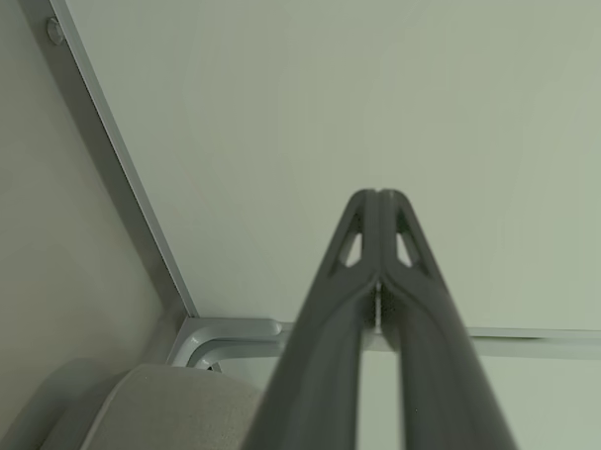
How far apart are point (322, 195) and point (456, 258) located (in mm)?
241

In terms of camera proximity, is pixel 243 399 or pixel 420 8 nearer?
pixel 420 8

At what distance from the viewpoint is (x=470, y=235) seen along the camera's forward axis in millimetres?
720

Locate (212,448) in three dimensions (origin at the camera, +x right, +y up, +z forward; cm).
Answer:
(-10.3, -26.9, 62.2)

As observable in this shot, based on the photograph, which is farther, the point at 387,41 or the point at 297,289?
the point at 297,289

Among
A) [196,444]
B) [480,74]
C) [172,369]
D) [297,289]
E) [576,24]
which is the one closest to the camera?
[576,24]

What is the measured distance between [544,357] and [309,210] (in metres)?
0.527

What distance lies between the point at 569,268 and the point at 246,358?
616 mm

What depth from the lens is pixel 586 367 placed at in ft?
2.858

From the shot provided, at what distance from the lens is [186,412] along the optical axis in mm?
662

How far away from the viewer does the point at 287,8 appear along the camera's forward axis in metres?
0.553

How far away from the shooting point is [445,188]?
26.53 inches

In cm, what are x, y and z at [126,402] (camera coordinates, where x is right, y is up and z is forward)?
(-22.7, -23.3, 69.0)

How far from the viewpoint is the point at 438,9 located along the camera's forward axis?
513 mm

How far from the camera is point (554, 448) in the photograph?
1063 mm

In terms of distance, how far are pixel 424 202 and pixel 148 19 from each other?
1.456ft

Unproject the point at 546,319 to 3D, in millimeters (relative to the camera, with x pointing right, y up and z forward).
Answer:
(430, -168, 809)

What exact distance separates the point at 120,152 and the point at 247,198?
19.7 cm

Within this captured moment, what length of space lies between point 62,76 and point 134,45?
162mm

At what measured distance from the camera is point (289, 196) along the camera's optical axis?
0.739 m

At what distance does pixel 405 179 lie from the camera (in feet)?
2.211

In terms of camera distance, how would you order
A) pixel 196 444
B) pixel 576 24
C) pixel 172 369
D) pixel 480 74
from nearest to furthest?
1. pixel 576 24
2. pixel 480 74
3. pixel 196 444
4. pixel 172 369

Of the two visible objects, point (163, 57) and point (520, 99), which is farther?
point (163, 57)
